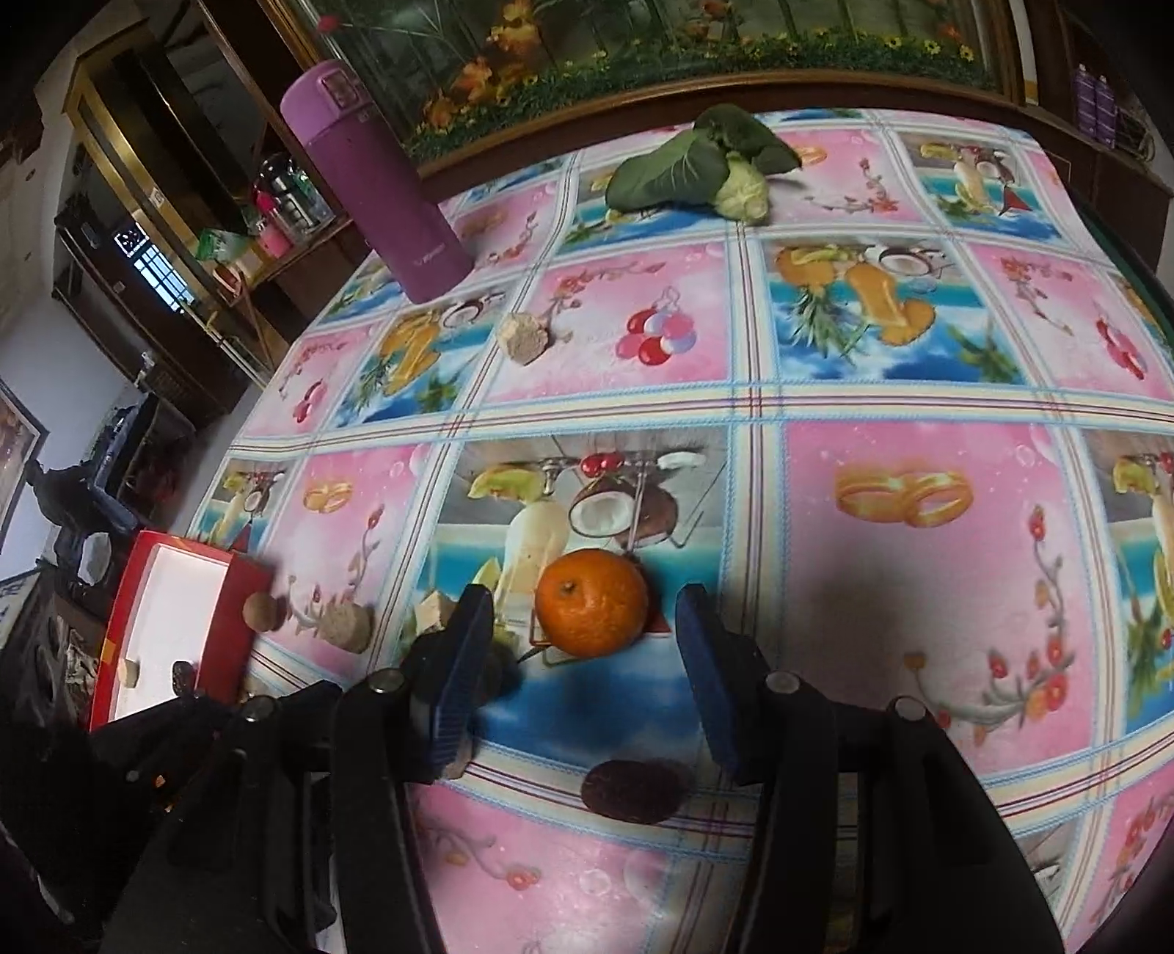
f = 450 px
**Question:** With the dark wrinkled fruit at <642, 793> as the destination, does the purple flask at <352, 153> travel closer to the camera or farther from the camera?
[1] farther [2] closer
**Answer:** 2

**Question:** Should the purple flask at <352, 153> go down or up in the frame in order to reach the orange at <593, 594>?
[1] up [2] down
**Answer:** 2

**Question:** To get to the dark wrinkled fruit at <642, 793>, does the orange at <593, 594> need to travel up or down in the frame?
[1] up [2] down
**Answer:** 2

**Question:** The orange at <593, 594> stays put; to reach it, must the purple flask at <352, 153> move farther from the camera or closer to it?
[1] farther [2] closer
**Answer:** 2

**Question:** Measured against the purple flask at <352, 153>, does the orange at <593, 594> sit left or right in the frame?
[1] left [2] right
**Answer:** 2

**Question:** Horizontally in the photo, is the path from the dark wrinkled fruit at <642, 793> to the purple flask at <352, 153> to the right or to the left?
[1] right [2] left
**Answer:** 2

